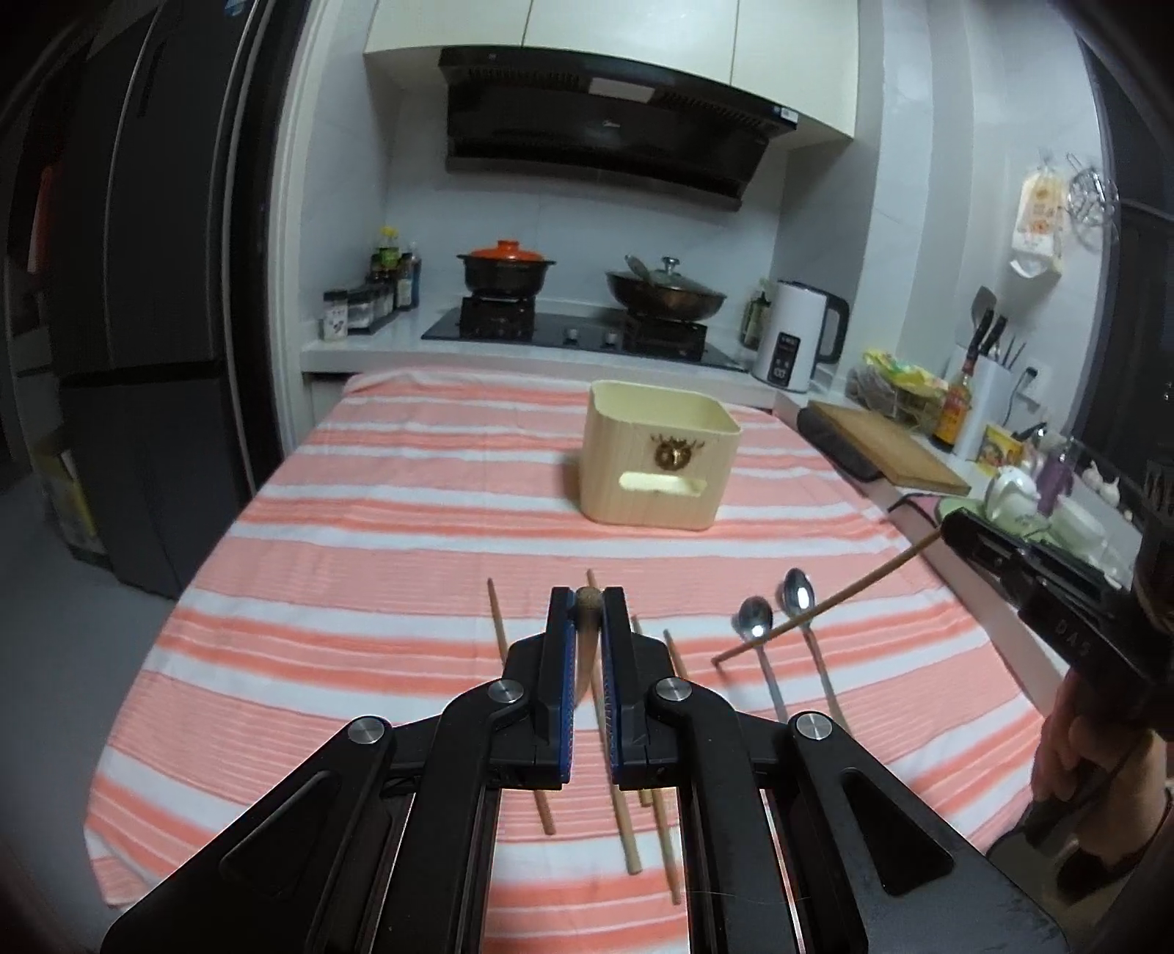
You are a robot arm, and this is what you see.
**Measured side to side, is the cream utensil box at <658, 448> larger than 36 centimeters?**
No.

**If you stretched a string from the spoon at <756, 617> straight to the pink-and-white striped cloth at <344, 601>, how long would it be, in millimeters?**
I'd say 359 millimeters.

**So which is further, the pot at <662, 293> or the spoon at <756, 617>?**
The pot is further away.

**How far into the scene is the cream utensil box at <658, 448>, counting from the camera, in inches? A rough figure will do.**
Estimated at 18 inches.

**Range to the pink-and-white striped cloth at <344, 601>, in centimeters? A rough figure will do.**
The camera is 34 centimeters from the pink-and-white striped cloth at <344, 601>.

